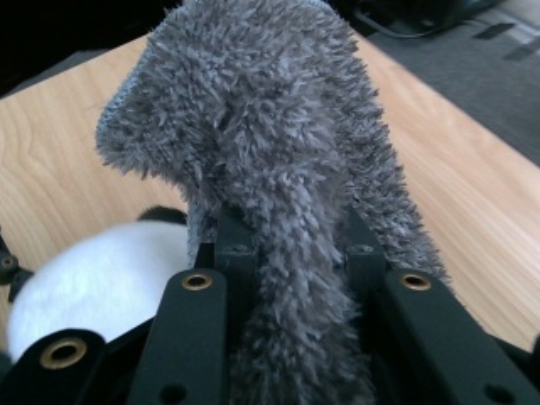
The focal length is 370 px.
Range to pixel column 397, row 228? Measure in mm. 110 millimetres.
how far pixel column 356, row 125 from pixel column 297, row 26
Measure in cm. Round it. 4 centimetres.
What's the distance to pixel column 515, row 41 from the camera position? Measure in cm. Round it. 135 centimetres.
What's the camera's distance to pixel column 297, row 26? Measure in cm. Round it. 11 centimetres.
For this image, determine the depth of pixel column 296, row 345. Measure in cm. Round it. 7 centimetres.
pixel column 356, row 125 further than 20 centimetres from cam No.
